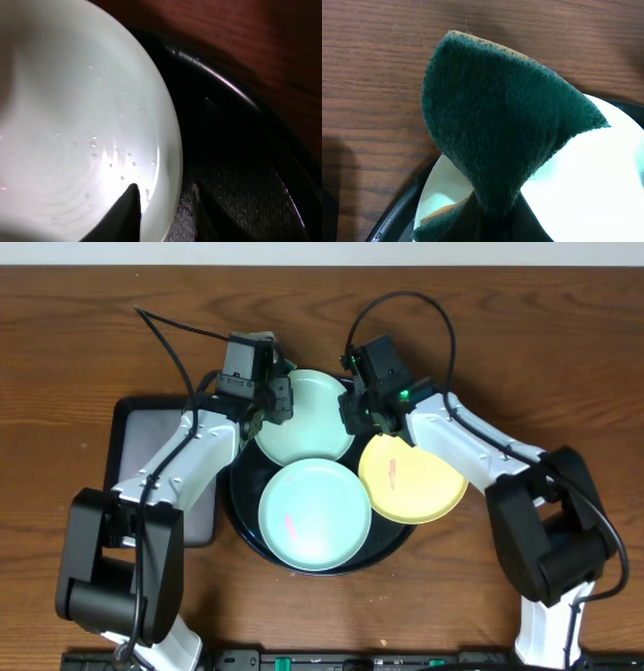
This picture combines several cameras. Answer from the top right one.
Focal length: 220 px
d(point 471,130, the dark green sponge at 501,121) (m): 0.011
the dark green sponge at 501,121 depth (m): 0.075
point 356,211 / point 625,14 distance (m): 0.294
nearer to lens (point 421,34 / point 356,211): point 356,211
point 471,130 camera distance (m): 0.077
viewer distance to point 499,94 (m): 0.075
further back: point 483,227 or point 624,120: point 624,120
